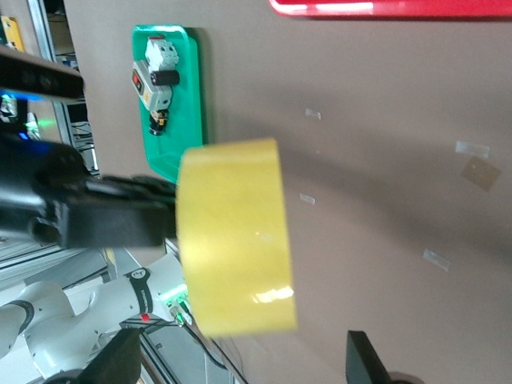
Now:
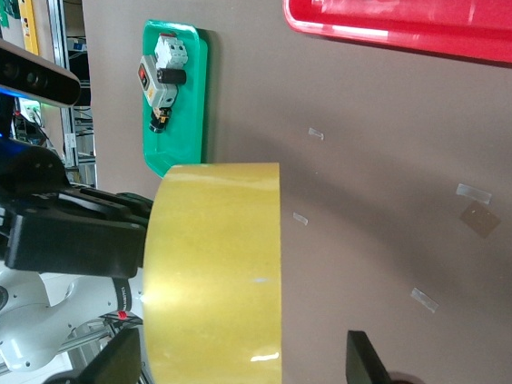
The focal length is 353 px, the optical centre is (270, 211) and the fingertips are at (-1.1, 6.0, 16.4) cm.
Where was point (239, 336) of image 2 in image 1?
[258, 282]
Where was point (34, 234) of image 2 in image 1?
[78, 218]
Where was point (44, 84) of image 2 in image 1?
[56, 86]
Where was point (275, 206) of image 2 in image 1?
[276, 176]
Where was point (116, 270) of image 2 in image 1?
[148, 244]
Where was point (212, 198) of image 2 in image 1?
[225, 174]
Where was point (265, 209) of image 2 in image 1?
[268, 179]
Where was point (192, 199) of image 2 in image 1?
[209, 177]
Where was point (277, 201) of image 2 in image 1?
[277, 172]
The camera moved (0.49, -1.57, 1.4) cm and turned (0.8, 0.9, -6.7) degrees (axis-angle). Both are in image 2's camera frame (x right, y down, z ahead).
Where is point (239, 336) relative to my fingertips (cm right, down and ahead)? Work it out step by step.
Match in image 1: (258, 282)
Lens distortion: small
Corrected for the turn = (258, 282) rotated by (-0.8, -0.9, 6.7) degrees = (244, 285)
Shift in y = 285 - 336 = -51 px
Pixels from centre = 285 - 211 = 74 px
Depth = (focal length * move down - pixels from centre * move ahead) / shift = (353 * (-1.57) - 74 * 1.4) / (-51) = (-554.21 - 103.6) / (-51) = -657.81 / (-51) = 12.9 cm
Right of the camera = (x - centre x) * depth / focal length = (239 - 270) * 12.9 / 353 = -1.1 cm
Down from the camera = (y - centre y) * depth / focal length = (336 - 211) * 12.9 / 353 = 4.6 cm
Offset = (right, down, depth) - fingertips = (-1.1, 4.6, 12.9) - (-1.1, 6.0, 16.4) = (0.0, -1.4, -3.5) cm
Between the fingers? maybe
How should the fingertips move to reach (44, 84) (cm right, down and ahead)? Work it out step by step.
Match in image 1: (56, 86)
Lens distortion: small
Corrected for the turn = (56, 86) rotated by (-0.8, -0.9, 6.7) degrees = (65, 66)
Shift in x = 65 - 44 = 21 px
Pixels from centre = 65 - 270 = -205 px
Depth = (focal length * move right - pixels from centre * move ahead) / shift = (353 * 0.49 - (-205) * 1.4) / 21 = (172.97 - (-287)) / 21 = 459.97 / 21 = 21.9 cm
Right of the camera ≈ -14.2 cm
Down from the camera ≈ -8.0 cm
Offset = (right, down, depth) - fingertips = (-14.2, -8.0, 21.9) - (-1.1, 6.0, 16.4) = (-13.1, -14.0, 5.5) cm
Between the fingers? no
